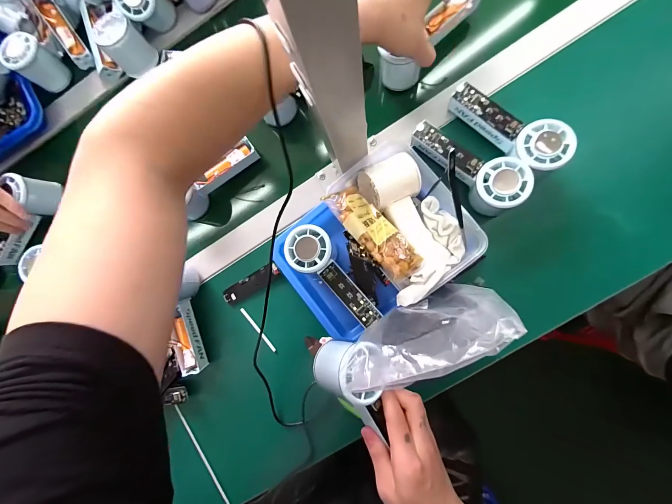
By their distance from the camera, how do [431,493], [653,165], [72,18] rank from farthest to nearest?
1. [72,18]
2. [653,165]
3. [431,493]

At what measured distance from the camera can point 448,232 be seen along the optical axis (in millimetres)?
336

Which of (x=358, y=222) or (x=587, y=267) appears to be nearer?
(x=358, y=222)

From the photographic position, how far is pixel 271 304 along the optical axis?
0.409 metres

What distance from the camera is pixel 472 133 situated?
0.386m

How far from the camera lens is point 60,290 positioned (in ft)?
0.569

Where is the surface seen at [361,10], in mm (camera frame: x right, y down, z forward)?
(24, -233, 281)

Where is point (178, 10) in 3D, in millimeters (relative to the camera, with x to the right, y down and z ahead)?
(-246, -377, 454)

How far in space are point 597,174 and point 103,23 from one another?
0.717 meters

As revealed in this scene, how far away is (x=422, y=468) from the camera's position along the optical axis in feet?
0.890

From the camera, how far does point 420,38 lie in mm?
306

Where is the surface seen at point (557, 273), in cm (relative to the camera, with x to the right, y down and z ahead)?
(34.2, 3.2, 44.8)

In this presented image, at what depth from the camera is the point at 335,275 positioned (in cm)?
34.9

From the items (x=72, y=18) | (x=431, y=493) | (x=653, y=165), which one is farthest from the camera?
(x=72, y=18)

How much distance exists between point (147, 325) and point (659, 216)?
0.569m

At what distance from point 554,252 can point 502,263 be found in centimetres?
8.0

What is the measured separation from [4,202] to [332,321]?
0.480 metres

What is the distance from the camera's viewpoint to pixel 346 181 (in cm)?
35.3

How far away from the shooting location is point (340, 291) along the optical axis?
350 mm

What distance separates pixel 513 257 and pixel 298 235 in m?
0.381

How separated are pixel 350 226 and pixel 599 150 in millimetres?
369

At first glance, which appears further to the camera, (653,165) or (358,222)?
(653,165)

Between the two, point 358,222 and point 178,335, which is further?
point 178,335
